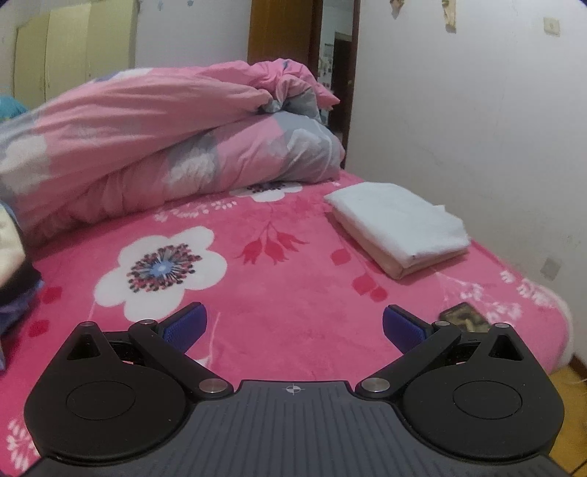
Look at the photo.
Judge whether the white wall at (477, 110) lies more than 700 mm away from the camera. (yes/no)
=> Yes
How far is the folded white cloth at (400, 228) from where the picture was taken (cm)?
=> Looks like 51.0 cm.
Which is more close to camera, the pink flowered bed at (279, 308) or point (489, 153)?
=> The pink flowered bed at (279, 308).
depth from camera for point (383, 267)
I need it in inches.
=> The depth is 19.2 in.
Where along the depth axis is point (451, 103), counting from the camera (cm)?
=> It's 115.2 cm away.
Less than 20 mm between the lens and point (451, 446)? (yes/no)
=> No
